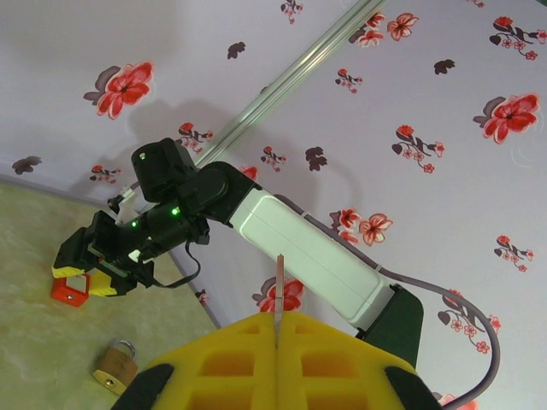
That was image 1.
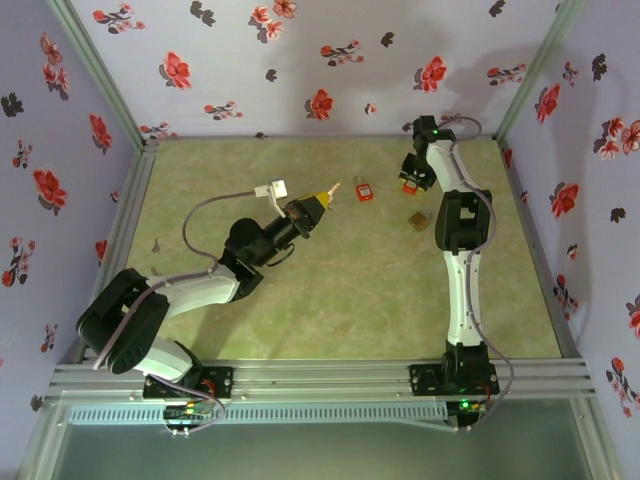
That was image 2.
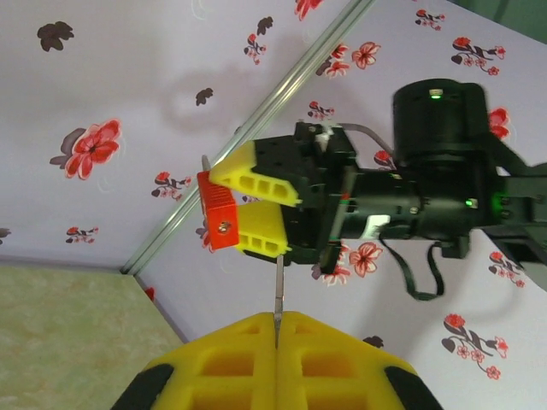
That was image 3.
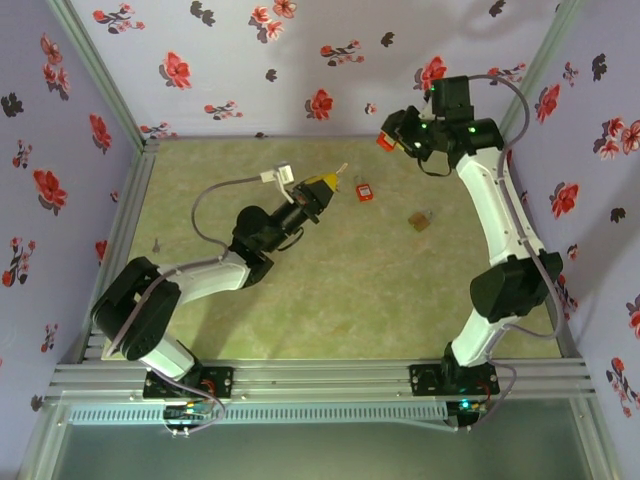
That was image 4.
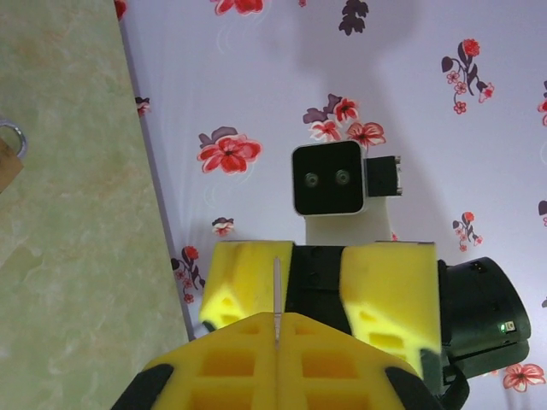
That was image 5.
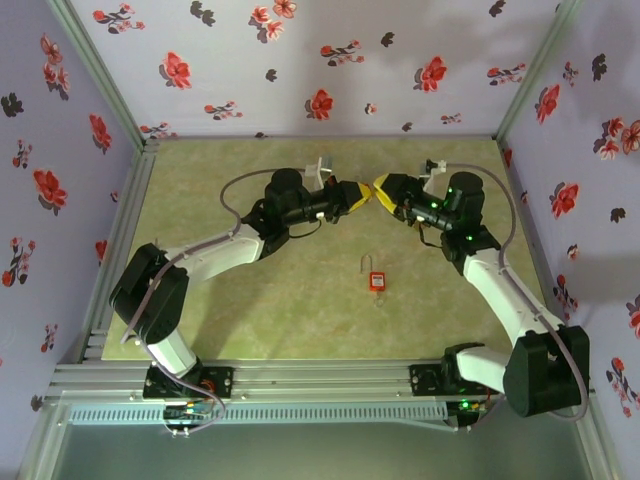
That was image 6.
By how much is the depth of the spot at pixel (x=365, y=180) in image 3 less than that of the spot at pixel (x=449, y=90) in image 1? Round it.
18 inches
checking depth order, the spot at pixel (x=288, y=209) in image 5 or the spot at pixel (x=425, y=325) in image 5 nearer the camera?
the spot at pixel (x=425, y=325) in image 5
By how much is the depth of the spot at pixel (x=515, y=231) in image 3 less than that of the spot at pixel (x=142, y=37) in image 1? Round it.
11 inches
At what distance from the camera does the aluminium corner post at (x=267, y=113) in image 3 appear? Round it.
31 inches
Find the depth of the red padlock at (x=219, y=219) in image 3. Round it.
9 inches
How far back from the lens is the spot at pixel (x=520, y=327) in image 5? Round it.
8 inches
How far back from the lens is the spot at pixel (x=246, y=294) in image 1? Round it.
29 inches
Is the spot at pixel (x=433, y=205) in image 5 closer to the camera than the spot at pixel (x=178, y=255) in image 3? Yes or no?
yes
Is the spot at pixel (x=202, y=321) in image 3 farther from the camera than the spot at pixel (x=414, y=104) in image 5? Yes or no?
yes
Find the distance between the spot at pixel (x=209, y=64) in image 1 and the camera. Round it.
25 inches
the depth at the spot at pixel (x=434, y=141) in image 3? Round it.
10 inches
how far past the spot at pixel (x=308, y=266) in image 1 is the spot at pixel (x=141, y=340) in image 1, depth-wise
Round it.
6 inches
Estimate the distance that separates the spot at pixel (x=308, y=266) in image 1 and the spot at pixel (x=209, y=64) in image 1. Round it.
18 inches
